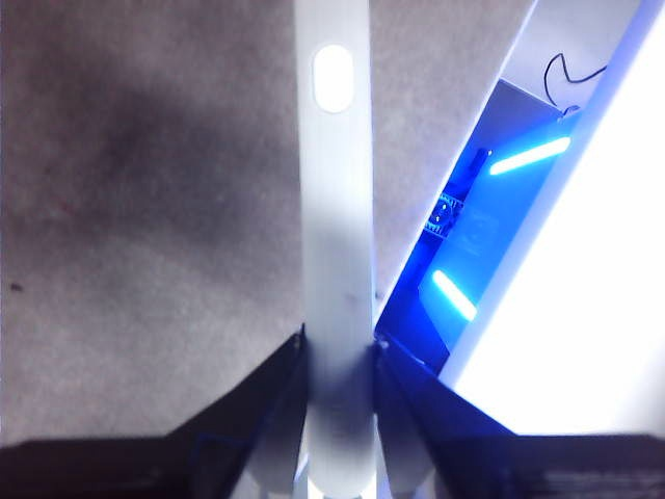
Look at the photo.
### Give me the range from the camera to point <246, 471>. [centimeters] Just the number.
7.5

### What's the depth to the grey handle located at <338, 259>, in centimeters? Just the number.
11.4

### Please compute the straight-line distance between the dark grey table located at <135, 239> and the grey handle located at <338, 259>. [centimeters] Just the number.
13.2

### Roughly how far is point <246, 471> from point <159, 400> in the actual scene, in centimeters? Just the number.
16.4

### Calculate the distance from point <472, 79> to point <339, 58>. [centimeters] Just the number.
12.0

